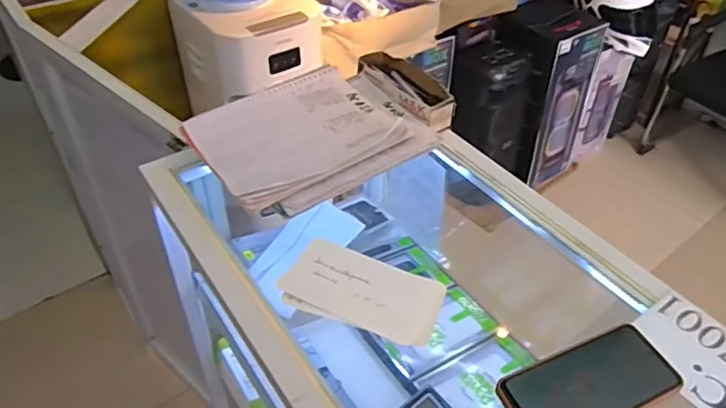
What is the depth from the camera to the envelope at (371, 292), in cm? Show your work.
Opposite edges: (290, 267), (437, 319)
True span parallel to the image plane ≈ 16.9 cm
Apparent span = √((437 - 290)² + (319 - 267)²) = 156 px
Focal length ≈ 570 px
Distance = focal length · true span / apparent span = 570 · 16.9 / 156 = 61.8 cm
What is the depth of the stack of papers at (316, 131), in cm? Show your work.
Opposite edges: (216, 177), (442, 89)
True span parallel to the image plane ≈ 33.5 cm
Apparent span = √((442 - 216)² + (177 - 89)²) = 243 px
Distance = focal length · true span / apparent span = 570 · 33.5 / 243 = 78.6 cm
